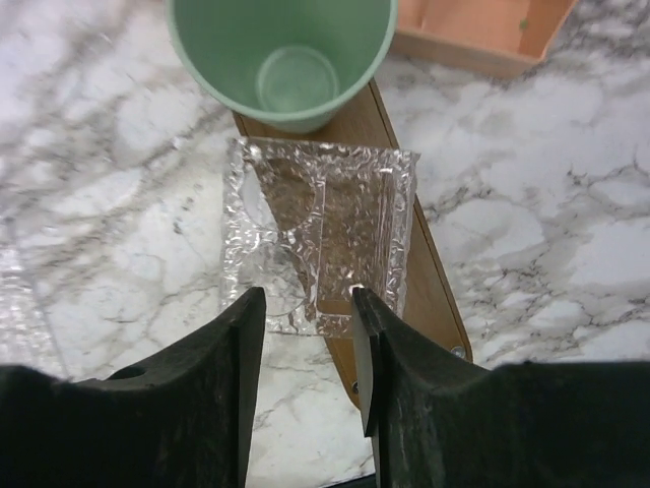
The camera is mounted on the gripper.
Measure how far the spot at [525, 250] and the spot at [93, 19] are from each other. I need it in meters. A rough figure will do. Just about 0.37 m.
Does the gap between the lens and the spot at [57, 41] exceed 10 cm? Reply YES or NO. YES
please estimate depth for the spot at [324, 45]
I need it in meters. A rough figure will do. Maybe 0.25 m.
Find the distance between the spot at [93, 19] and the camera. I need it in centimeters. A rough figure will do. The spot at [93, 19] sits about 29 cm away.
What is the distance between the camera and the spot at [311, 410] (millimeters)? The camera is 332 mm from the spot at [311, 410].
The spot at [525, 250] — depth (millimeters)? 319 mm or so.
